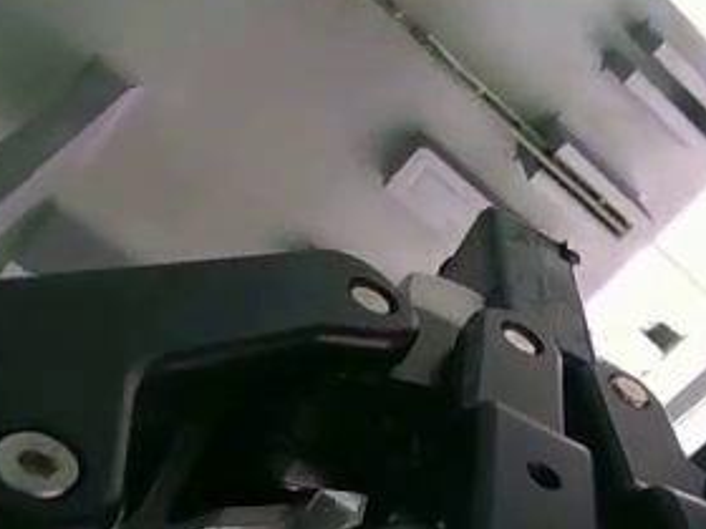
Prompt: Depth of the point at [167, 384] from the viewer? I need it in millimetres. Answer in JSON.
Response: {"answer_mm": 94}

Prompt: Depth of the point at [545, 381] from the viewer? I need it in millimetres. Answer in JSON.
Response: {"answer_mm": 118}

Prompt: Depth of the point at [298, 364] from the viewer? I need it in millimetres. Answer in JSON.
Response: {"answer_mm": 108}

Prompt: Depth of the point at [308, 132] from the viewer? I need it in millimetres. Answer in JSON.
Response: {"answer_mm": 291}

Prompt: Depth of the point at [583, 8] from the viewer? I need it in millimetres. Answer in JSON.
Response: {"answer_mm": 274}

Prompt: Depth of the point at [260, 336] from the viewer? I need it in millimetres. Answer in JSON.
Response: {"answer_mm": 102}

